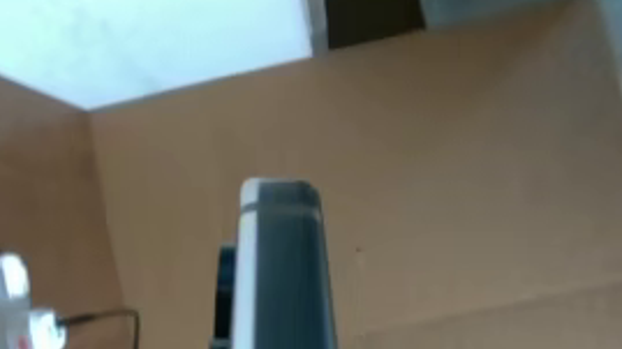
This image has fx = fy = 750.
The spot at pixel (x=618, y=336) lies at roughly 1048 mm from the camera.
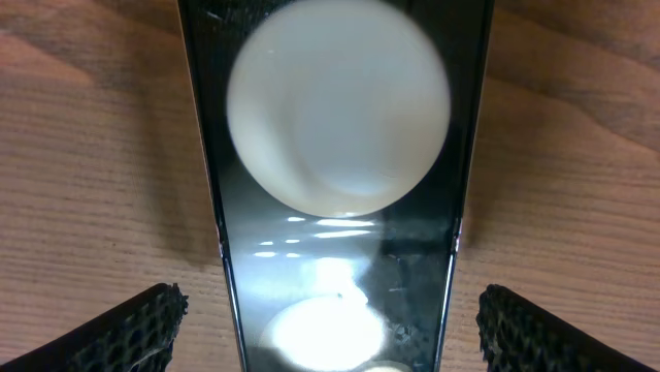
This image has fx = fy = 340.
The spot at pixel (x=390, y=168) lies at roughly 89 mm from the camera.
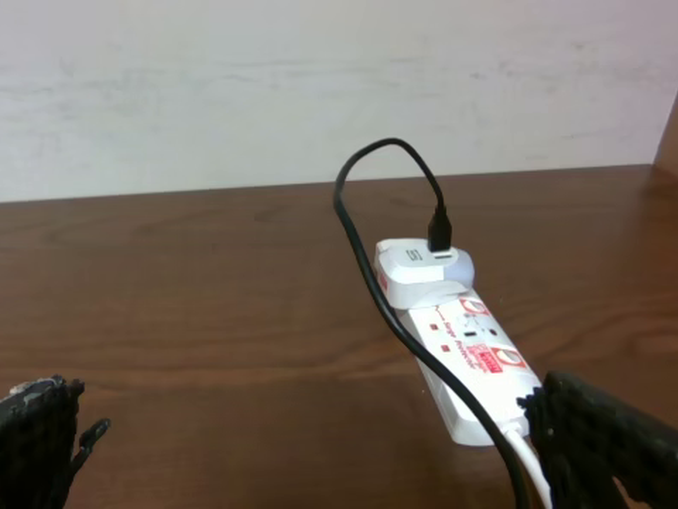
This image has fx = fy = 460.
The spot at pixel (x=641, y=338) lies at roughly 371 mm from the camera.
